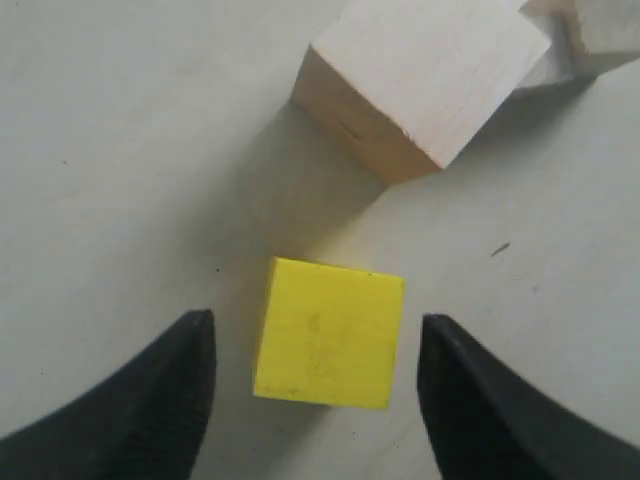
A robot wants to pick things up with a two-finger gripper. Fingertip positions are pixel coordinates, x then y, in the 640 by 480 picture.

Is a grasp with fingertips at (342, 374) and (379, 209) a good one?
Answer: No

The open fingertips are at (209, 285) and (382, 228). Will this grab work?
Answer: No

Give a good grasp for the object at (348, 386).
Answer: [[237, 311], [400, 335]]

